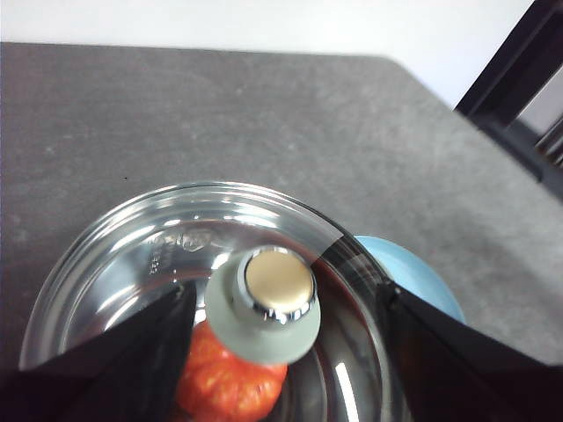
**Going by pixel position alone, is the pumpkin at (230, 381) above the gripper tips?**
no

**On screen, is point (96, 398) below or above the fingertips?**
below

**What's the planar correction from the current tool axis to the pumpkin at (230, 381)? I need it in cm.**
left: 3.7 centimetres / down: 12.5 centimetres

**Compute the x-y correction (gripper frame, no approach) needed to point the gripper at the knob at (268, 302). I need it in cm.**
left: 1.0 centimetres / down: 4.6 centimetres

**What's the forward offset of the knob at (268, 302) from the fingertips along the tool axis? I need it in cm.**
6.3 centimetres

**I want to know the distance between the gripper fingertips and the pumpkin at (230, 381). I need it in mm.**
160 millimetres

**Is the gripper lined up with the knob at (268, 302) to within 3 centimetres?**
no

